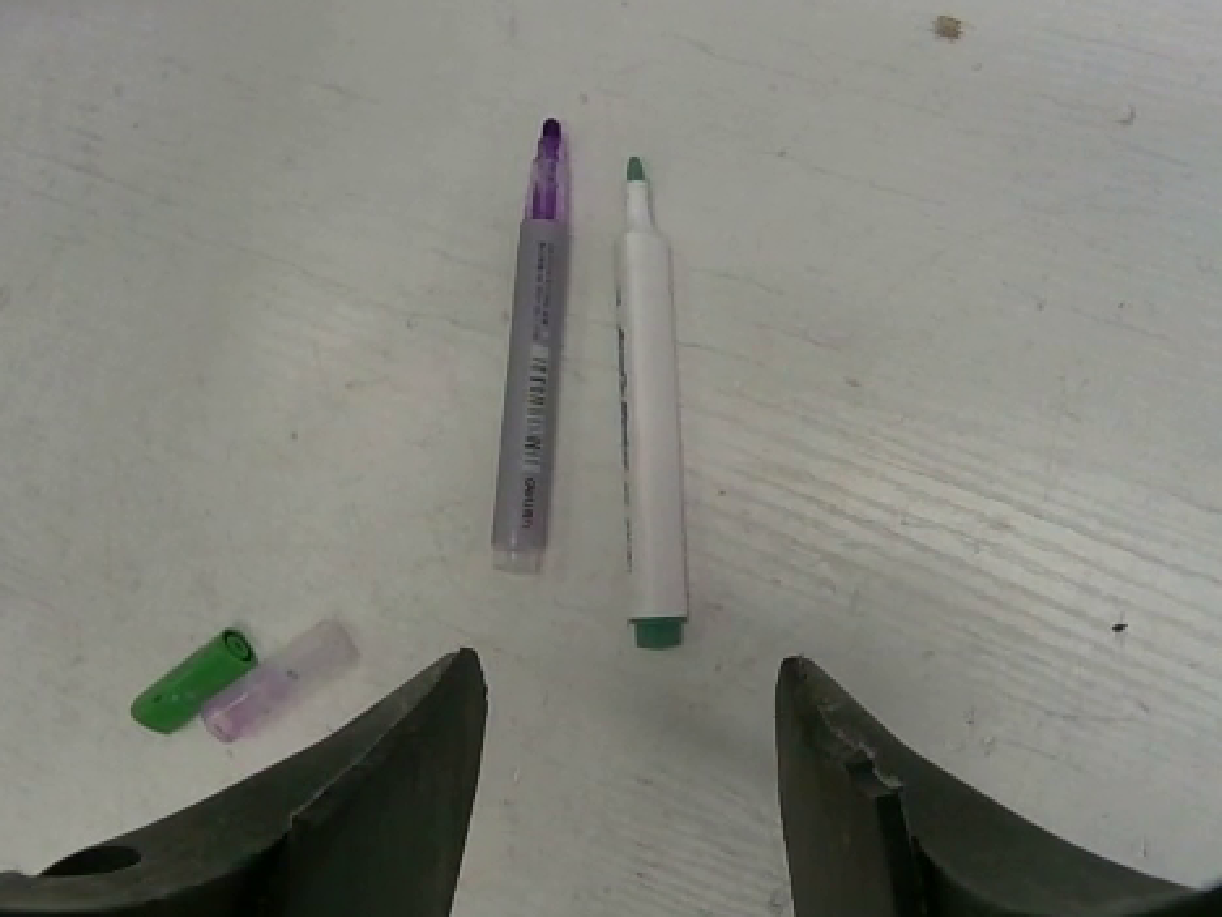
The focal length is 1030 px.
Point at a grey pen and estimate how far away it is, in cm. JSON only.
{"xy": [544, 239], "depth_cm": 23.4}
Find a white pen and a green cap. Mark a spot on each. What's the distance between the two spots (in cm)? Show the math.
White pen: at (648, 359), depth ≈ 23.0 cm
Green cap: at (654, 633), depth ≈ 22.8 cm
Offset in the image plane ≈ 6.1 cm
Depth offset = 23.0 - 22.8 = 0.2 cm
Distance = sqrt(offset in the image plane^2 + depth offset^2) = sqrt(6.1^2 + 0.2^2) = 6.1 cm
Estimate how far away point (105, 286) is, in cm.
26.9
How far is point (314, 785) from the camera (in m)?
0.10
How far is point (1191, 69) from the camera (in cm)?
21.6
